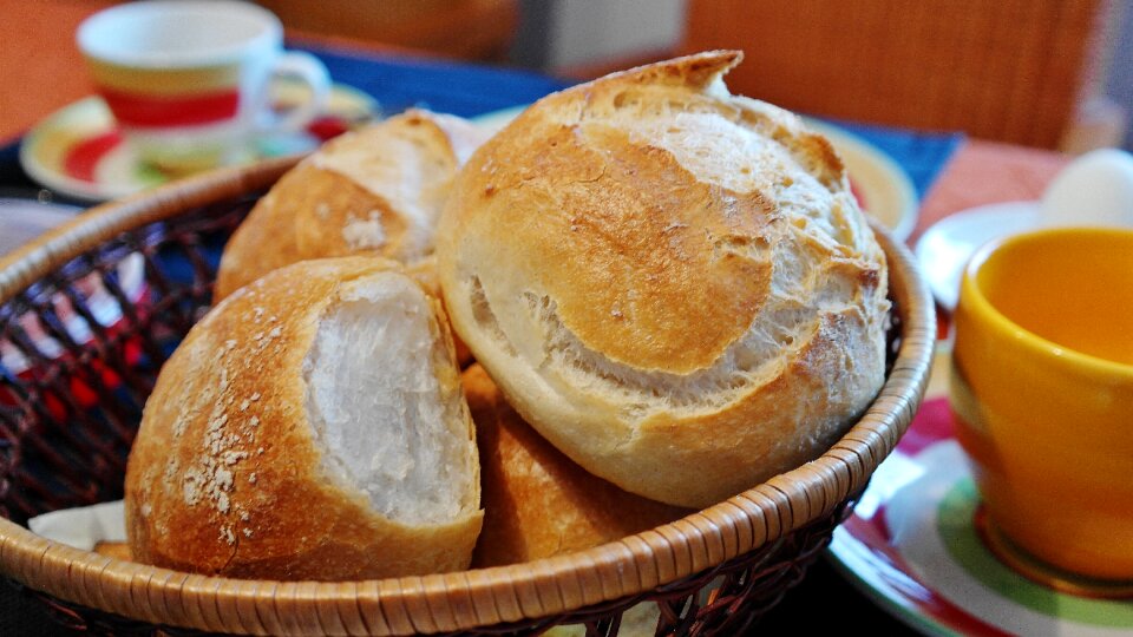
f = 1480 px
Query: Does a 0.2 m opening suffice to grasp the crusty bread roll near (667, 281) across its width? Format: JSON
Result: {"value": true}
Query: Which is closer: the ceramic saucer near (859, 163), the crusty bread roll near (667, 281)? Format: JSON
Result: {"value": "crusty bread roll"}
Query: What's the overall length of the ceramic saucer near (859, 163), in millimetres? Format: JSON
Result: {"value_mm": 159}
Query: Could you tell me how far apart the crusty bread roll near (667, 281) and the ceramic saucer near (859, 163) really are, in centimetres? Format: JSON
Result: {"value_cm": 22}
